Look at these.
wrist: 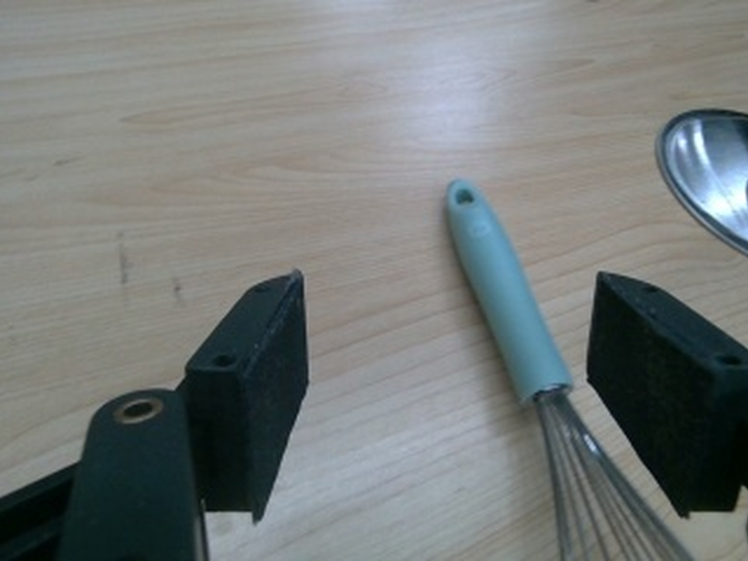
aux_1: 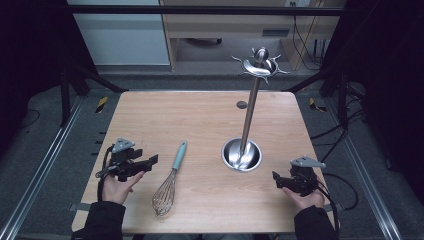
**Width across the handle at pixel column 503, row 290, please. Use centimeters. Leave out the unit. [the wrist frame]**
2.4

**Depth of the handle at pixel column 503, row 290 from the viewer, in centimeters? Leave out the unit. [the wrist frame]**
21.9

